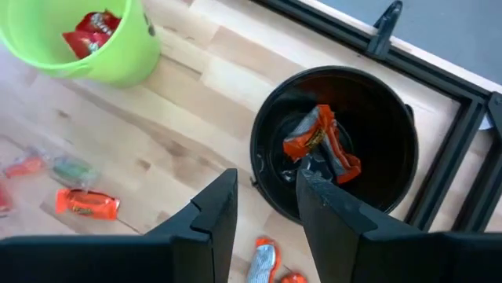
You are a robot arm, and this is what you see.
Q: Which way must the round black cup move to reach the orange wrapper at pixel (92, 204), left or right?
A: left
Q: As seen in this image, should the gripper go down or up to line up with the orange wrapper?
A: down
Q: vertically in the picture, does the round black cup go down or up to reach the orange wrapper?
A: down
